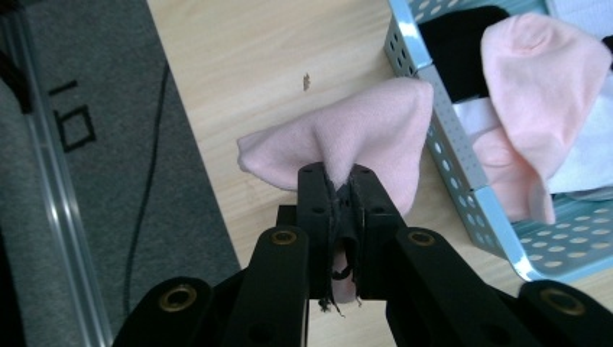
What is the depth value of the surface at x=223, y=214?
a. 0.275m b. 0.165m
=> a
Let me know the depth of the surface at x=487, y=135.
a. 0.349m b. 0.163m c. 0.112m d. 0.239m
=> d
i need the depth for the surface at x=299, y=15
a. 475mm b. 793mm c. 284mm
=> c
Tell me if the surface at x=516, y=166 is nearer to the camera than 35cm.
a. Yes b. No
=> a
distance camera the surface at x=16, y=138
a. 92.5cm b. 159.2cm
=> a
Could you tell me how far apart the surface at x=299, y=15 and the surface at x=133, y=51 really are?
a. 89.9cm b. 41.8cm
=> a
